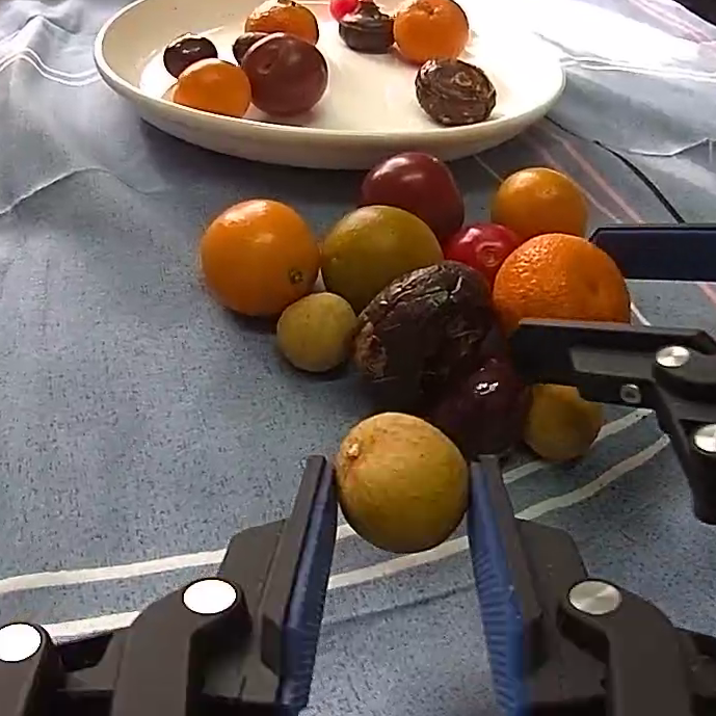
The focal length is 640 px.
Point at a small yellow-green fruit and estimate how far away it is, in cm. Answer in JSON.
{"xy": [402, 496], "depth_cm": 10.7}
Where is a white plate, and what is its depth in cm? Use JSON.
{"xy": [324, 148], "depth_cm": 24.2}
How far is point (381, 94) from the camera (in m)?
0.333
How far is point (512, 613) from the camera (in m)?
0.078
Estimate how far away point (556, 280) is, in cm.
17.6
